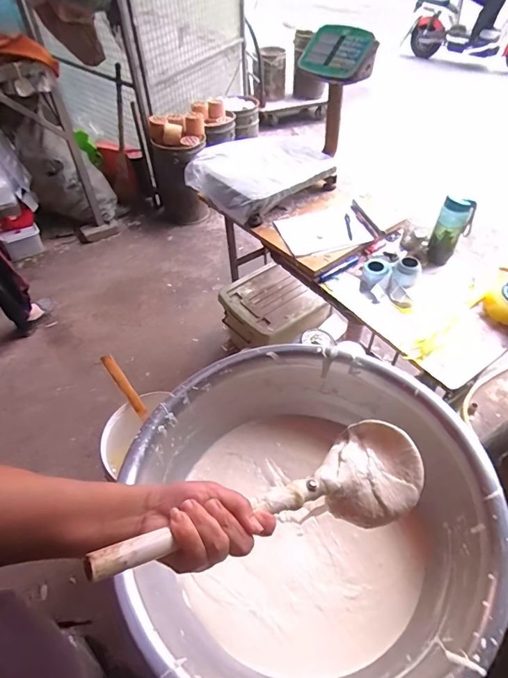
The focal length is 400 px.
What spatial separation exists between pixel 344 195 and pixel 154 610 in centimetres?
119.0

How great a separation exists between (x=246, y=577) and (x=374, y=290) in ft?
2.33

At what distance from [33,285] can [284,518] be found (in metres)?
2.08

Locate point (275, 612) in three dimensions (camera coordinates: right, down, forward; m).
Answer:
(0.033, 0.424, 0.624)

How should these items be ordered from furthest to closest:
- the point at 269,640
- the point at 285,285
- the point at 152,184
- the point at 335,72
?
the point at 152,184
the point at 285,285
the point at 335,72
the point at 269,640

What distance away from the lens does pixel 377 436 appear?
46.8cm

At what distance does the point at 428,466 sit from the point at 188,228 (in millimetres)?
1929

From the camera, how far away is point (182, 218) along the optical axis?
2.52 meters

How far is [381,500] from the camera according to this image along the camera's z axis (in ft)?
1.40

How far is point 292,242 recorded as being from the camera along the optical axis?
1.12m

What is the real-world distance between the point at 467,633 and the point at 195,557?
379mm

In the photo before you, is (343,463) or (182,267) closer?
(343,463)

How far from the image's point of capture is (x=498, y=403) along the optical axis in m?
1.57

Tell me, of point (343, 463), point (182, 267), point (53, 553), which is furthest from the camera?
point (182, 267)

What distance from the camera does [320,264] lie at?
3.554ft

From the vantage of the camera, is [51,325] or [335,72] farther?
[51,325]

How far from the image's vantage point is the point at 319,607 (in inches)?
24.72

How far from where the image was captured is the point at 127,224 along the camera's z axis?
249.3 cm

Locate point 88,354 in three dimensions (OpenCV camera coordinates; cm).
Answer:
(-72.8, 6.9, 177.1)

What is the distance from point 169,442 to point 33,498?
1.278ft

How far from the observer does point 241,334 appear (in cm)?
154.7

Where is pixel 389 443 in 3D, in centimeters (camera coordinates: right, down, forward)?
(15.5, 12.0, 46.3)

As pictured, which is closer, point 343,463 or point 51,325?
point 343,463
